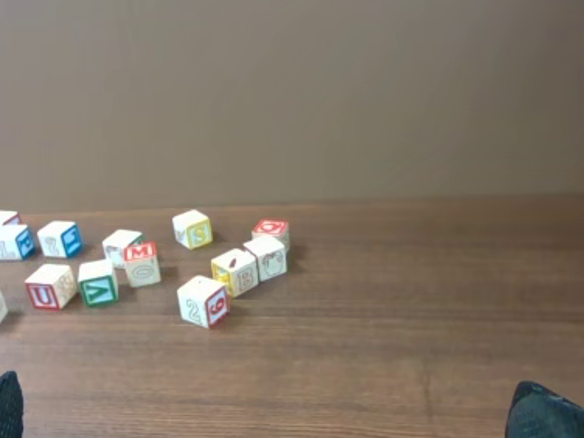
Prompt: Grasp planning: width of the cream cube at pixel (202, 294) in centimetres? Leave out the unit.
Response: 4.6

Prompt: What's the depth of the cream cube at pixel (202, 294) in this frame in centimetres? Leave out the unit.
Response: 41.5

